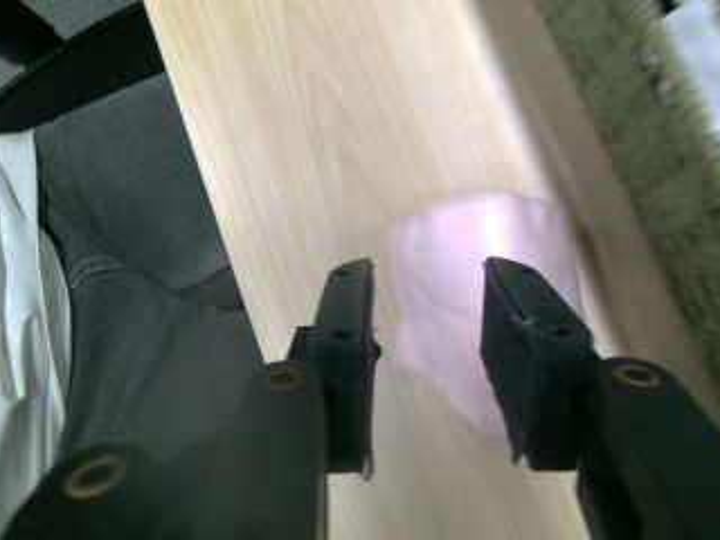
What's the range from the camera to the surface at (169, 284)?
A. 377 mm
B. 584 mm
A
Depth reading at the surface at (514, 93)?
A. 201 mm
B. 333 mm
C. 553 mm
A
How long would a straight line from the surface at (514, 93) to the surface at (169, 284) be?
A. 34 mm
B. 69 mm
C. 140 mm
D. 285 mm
D
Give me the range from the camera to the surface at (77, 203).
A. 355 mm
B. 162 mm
A
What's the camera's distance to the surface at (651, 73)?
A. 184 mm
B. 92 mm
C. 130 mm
C
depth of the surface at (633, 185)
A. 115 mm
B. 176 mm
B
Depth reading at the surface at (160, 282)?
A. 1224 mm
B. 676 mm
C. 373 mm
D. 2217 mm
C
